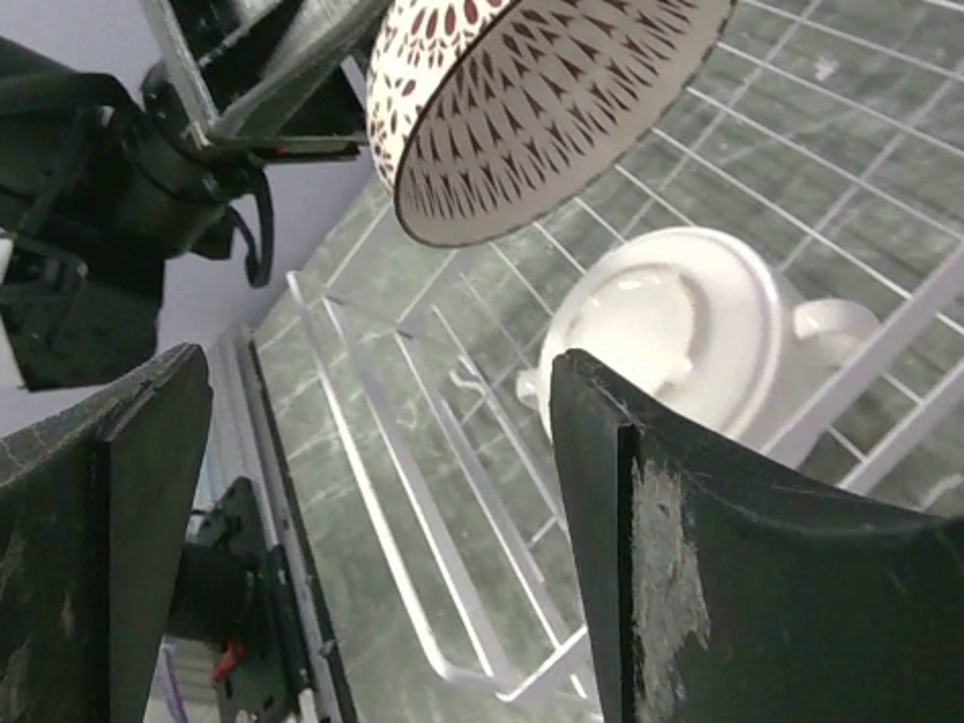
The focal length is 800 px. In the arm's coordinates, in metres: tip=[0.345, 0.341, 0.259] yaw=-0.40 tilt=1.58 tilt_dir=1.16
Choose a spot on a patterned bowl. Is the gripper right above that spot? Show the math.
Patterned bowl: at (561, 15)
Spot straight below the gripper: (914, 623)
Error right in the image ≈ 0.024 m, ignoring height (the point only appears left of the landing spot because of the viewpoint)
Error up in the image ≈ 0.134 m
Image right, in the arm's axes = (cos(yaw), sin(yaw)) = (cos(-0.40), sin(-0.40)) = (0.921, -0.389)
Image up, in the arm's axes = (-sin(yaw), cos(yaw)) = (0.389, 0.921)
Move = error right · image right + error up · image up = 0.024 · (0.921, -0.389) + 0.134 · (0.389, 0.921) = (0.074, 0.114) m
Target = tip + move = (0.345, 0.341) + (0.074, 0.114) = (0.419, 0.455) m
Distance to move = √(0.074² + 0.114²) = 0.136 m
Lined up (within 0.02 m)? 0.136 ≥ 0.02, so no
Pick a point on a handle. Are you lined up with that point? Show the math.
Handle: at (836, 328)
Spot straight below the gripper: (914, 623)
Error right in the image ≈ 0.033 m, ignoring height (the point only appears left of the landing spot because of the viewpoint)
Error up in the image ≈ 0.068 m
Image right, in the arm's axes = (cos(yaw), sin(yaw)) = (cos(-0.40), sin(-0.40)) = (0.921, -0.389)
Image up, in the arm's axes = (-sin(yaw), cos(yaw)) = (0.389, 0.921)
Move = error right · image right + error up · image up = 0.033 · (0.921, -0.389) + 0.068 · (0.389, 0.921) = (0.057, 0.050) m
Target = tip + move = (0.345, 0.341) + (0.057, 0.050) = (0.402, 0.391) m
Distance to move = √(0.057² + 0.050²) = 0.076 m
Lined up (within 0.02 m)? 0.076 ≥ 0.02, so no
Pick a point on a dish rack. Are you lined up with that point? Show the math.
Dish rack: at (859, 131)
Spot straight below the gripper: (914, 623)
Error right in the image ≈ 0.059 m, ignoring height (the point only appears left of the landing spot because of the viewpoint)
Error up in the image ≈ 0.208 m
Image right, in the arm's axes = (cos(yaw), sin(yaw)) = (cos(-0.40), sin(-0.40)) = (0.921, -0.389)
Image up, in the arm's axes = (-sin(yaw), cos(yaw)) = (0.389, 0.921)
Move = error right · image right + error up · image up = 0.059 · (0.921, -0.389) + 0.208 · (0.389, 0.921) = (0.135, 0.169) m
Target = tip + move = (0.345, 0.341) + (0.135, 0.169) = (0.480, 0.510) m
Distance to move = √(0.135² + 0.169²) = 0.216 m
Lined up (within 0.02 m)? 0.216 ≥ 0.02, so no
